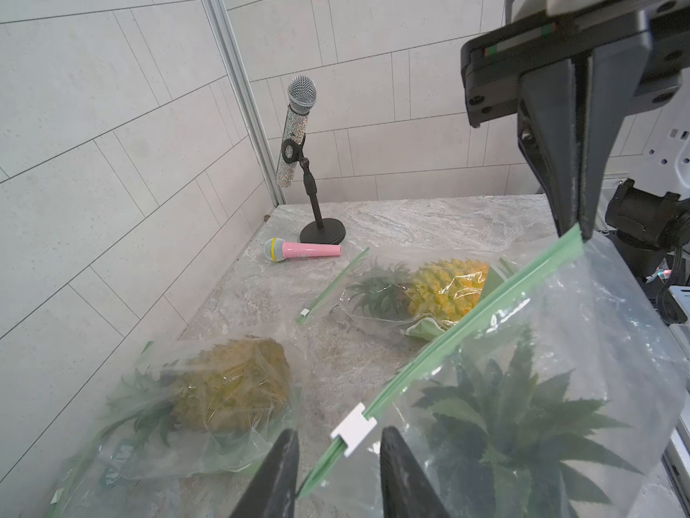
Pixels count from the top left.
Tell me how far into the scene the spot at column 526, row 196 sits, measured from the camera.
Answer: 67.0cm
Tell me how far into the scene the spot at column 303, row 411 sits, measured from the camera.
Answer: 39.4cm
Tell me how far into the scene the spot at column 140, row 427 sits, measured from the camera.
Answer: 37.6cm
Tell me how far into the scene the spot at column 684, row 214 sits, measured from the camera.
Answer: 36.9cm
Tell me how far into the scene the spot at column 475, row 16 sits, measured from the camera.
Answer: 56.2cm
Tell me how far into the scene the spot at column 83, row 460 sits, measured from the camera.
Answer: 38.8cm
